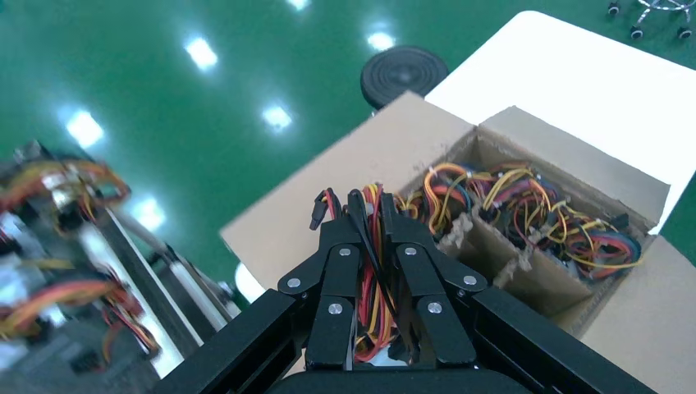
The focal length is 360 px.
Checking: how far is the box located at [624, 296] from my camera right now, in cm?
38.5 cm
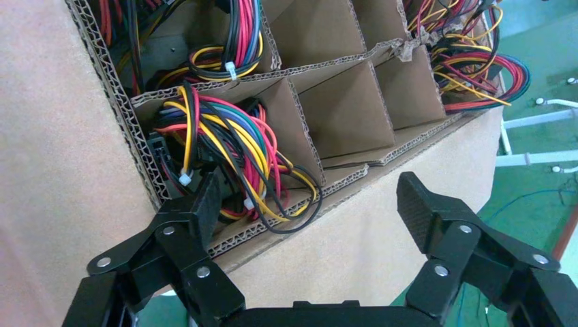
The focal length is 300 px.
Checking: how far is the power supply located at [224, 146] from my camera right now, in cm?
14.8 cm
